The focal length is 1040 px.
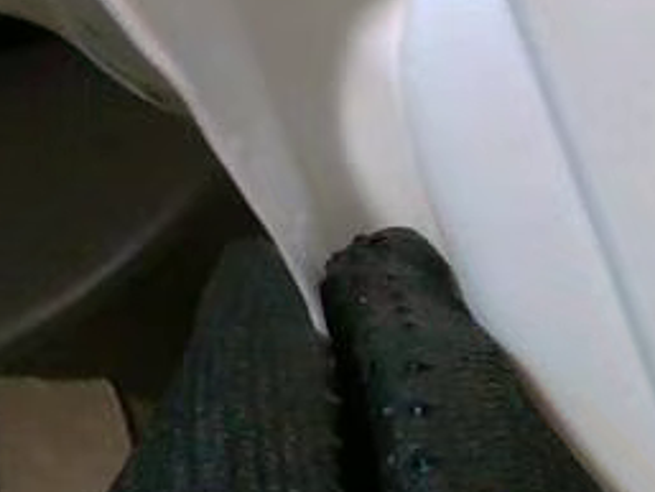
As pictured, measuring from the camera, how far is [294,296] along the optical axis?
0.078m

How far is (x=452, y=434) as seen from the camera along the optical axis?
0.066 m

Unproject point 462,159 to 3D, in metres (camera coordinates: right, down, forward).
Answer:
(0.011, -0.007, 0.085)

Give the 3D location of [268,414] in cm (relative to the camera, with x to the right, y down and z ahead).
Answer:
(-0.4, 1.1, 6.6)

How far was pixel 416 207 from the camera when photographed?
0.095 m

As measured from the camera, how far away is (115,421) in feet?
1.083

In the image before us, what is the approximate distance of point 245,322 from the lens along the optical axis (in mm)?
74

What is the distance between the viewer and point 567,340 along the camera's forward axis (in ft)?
0.270

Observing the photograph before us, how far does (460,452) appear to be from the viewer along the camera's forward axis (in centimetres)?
6.5

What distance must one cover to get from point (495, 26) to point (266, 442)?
1.43 inches

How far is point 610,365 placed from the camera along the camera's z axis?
8.1 cm

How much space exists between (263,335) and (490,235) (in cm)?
2.3

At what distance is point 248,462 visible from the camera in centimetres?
6.3

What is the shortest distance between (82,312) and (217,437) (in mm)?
645

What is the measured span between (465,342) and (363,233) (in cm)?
2.3

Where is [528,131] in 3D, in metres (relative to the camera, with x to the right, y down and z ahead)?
(0.016, -0.009, 0.079)

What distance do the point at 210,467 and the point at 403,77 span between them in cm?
4.3

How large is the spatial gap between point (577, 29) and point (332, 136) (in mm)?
33
